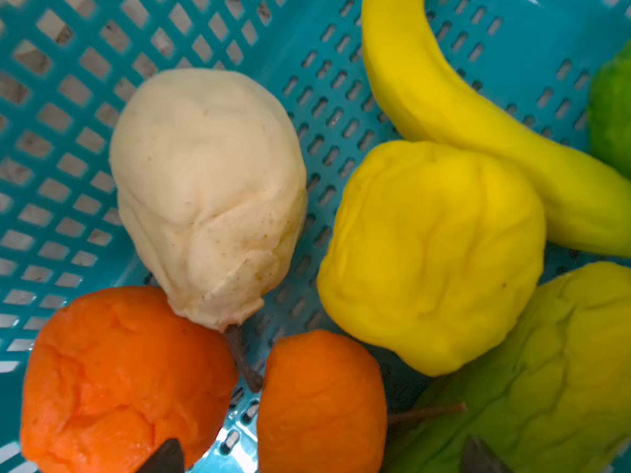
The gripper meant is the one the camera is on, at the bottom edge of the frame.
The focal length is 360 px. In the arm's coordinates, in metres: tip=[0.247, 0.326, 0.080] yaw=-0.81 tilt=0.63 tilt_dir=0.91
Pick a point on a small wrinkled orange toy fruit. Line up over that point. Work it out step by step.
Small wrinkled orange toy fruit: at (318, 378)
Where the gripper would land: (323, 440)
Error right in the image ≈ -0.001 m
Error up in the image ≈ 0.016 m
Image right, in the arm's axes = (cos(yaw), sin(yaw)) = (cos(-0.81), sin(-0.81)) = (0.689, -0.724)
Image up, in the arm's axes = (-sin(yaw), cos(yaw)) = (0.724, 0.689)
Move = error right × image right + error up × image up = -0.001 × (0.689, -0.724) + 0.016 × (0.724, 0.689) = (0.011, 0.012) m
New position = tip + move = (0.247, 0.326) + (0.011, 0.012) = (0.258, 0.338) m
Distance to move = √(0.011² + 0.012²) = 0.016 m
Lined up already (within 0.02 m)? 0.016 < 0.02, so yes
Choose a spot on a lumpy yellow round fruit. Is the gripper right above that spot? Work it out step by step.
Lumpy yellow round fruit: at (428, 254)
Where the gripper would land: (323, 440)
Error right in the image ≈ 0.030 m
Error up in the image ≈ 0.049 m
Image right, in the arm's axes = (cos(yaw), sin(yaw)) = (cos(-0.81), sin(-0.81)) = (0.689, -0.724)
Image up, in the arm's axes = (-sin(yaw), cos(yaw)) = (0.724, 0.689)
Move = error right × image right + error up × image up = 0.030 × (0.689, -0.724) + 0.049 × (0.724, 0.689) = (0.056, 0.012) m
New position = tip + move = (0.247, 0.326) + (0.056, 0.012) = (0.303, 0.338) m
Distance to move = √(0.056² + 0.012²) = 0.057 m
Lined up (within 0.02 m)? 0.057 ≥ 0.02, so no
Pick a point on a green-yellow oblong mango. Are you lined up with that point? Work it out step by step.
Green-yellow oblong mango: at (552, 394)
Where the gripper would land: (323, 440)
Error right in the image ≈ 0.067 m
Error up in the image ≈ 0.012 m
Image right, in the arm's axes = (cos(yaw), sin(yaw)) = (cos(-0.81), sin(-0.81)) = (0.689, -0.724)
Image up, in the arm's axes = (-sin(yaw), cos(yaw)) = (0.724, 0.689)
Move = error right × image right + error up × image up = 0.067 × (0.689, -0.724) + 0.012 × (0.724, 0.689) = (0.055, -0.040) m
New position = tip + move = (0.247, 0.326) + (0.055, -0.040) = (0.302, 0.286) m
Distance to move = √(0.055² + (-0.040)²) = 0.068 m
Lined up (within 0.02 m)? 0.068 ≥ 0.02, so no
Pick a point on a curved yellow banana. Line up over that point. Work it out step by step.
Curved yellow banana: at (458, 98)
Where the gripper would land: (323, 440)
Error right in the image ≈ 0.048 m
Error up in the image ≈ 0.104 m
Image right, in the arm's axes = (cos(yaw), sin(yaw)) = (cos(-0.81), sin(-0.81)) = (0.689, -0.724)
Image up, in the arm's axes = (-sin(yaw), cos(yaw)) = (0.724, 0.689)
Move = error right × image right + error up × image up = 0.048 × (0.689, -0.724) + 0.104 × (0.724, 0.689) = (0.108, 0.037) m
New position = tip + move = (0.247, 0.326) + (0.108, 0.037) = (0.355, 0.363) m
Distance to move = √(0.108² + 0.037²) = 0.114 m
Lined up already (within 0.02 m)? 0.114 ≥ 0.02, so no
